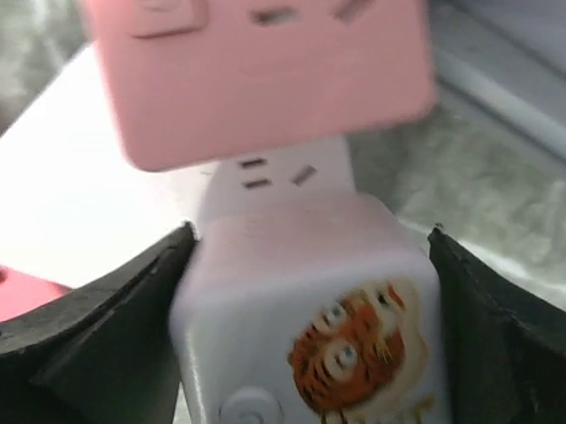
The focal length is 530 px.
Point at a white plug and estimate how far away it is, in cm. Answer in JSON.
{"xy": [304, 319], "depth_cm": 9.9}
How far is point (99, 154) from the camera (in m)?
0.150
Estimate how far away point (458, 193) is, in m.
0.194
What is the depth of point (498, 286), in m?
0.100
